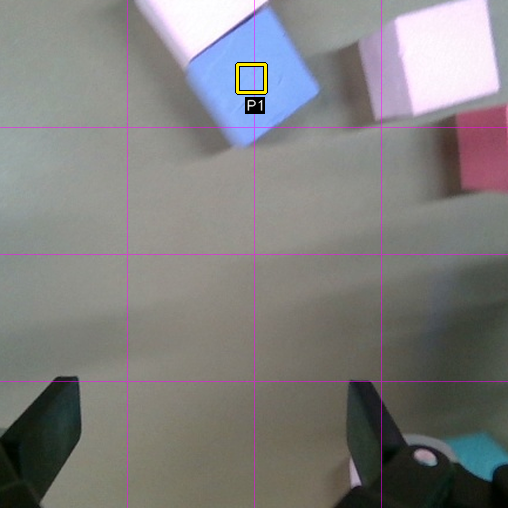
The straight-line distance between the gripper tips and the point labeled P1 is 19.2 cm.
